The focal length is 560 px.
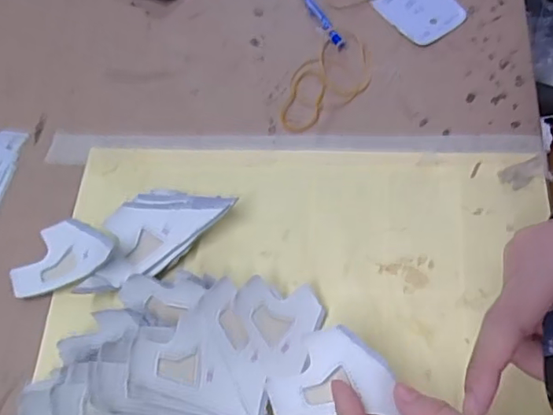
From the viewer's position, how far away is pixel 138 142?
1.333 feet

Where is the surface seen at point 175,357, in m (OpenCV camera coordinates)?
(-0.052, 0.080, 0.309)

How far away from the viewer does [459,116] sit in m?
0.379

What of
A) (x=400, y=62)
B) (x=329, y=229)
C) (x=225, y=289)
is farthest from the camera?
(x=400, y=62)

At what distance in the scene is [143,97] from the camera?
0.420m

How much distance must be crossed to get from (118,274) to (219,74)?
0.549ft

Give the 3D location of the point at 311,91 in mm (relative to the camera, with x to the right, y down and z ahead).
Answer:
(27, -84, 401)

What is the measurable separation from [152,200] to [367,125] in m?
0.155

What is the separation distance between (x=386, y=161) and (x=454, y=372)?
143 mm

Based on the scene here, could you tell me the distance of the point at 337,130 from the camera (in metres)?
0.389

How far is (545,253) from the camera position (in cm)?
24.0

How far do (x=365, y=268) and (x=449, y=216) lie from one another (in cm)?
6.6

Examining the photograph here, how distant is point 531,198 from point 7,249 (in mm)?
343

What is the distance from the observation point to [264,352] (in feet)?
1.069

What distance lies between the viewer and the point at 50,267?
0.370 meters

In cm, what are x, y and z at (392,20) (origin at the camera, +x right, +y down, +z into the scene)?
(9.2, -14.6, 42.0)

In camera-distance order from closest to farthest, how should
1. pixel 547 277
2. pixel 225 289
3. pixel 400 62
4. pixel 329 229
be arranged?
pixel 547 277 → pixel 225 289 → pixel 329 229 → pixel 400 62

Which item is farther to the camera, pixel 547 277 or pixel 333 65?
pixel 333 65

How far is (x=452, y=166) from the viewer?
36.5 cm

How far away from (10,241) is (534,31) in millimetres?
941

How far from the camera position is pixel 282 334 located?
0.331 meters

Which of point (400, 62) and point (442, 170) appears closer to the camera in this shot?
point (442, 170)

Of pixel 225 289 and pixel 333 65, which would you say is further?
pixel 333 65
